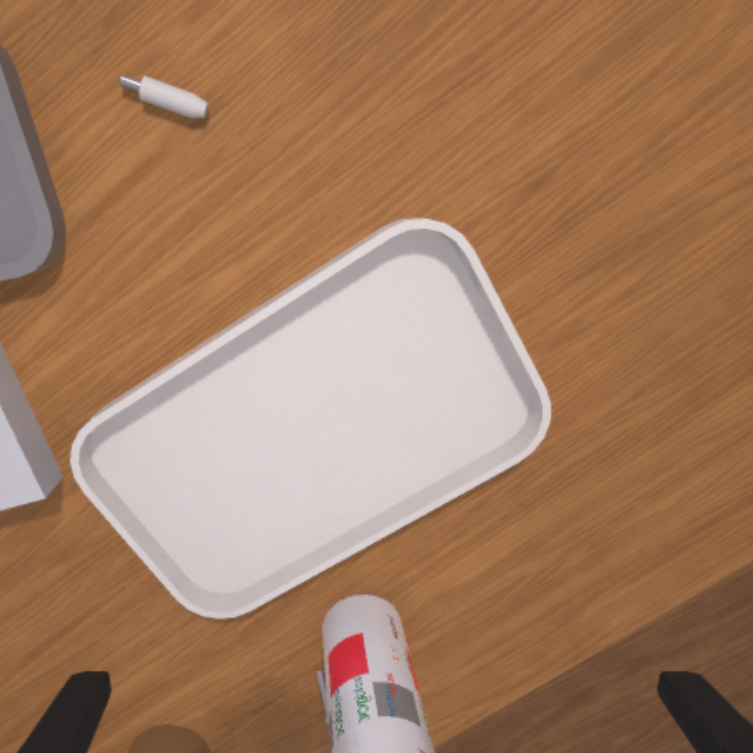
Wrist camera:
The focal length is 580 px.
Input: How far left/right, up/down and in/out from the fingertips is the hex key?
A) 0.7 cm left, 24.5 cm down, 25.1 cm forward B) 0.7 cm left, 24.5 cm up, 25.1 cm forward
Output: A) 0.7 cm left, 24.5 cm down, 25.1 cm forward
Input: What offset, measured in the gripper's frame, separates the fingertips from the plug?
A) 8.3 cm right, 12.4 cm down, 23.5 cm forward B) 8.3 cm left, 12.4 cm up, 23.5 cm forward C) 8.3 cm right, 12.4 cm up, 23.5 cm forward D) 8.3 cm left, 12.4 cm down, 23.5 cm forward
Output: B) 8.3 cm left, 12.4 cm up, 23.5 cm forward
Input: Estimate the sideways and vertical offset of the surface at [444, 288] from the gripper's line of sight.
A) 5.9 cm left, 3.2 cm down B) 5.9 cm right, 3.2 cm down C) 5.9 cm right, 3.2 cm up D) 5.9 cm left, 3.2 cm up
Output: C) 5.9 cm right, 3.2 cm up
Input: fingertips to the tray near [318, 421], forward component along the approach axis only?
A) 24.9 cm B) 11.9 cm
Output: A) 24.9 cm
